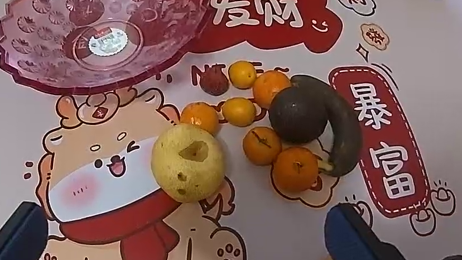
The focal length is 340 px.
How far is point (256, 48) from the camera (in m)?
0.444
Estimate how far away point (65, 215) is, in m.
0.323
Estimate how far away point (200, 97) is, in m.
0.400
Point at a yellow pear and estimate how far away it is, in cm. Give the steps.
Location: (188, 162)
Edges: (188, 123), (188, 203)
Size in the image = 203 − 123 = 80 px
Actual size ≈ 7.2 cm
Depth = focal length × actual size / size in the image = 340 × 7.2 / 80 = 30.6 cm
